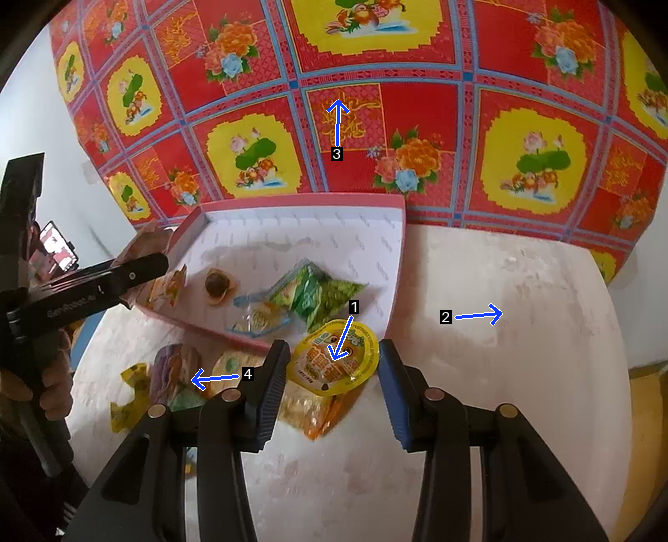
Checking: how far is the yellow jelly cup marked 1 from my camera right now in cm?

approx. 11.2 cm

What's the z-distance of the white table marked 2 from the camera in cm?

approx. 17.5 cm

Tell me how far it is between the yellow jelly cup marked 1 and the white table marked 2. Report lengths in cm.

approx. 14.8 cm

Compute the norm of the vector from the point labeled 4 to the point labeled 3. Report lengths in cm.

approx. 26.5 cm

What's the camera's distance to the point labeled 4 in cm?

approx. 17.4 cm

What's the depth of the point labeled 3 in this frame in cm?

approx. 18.4 cm

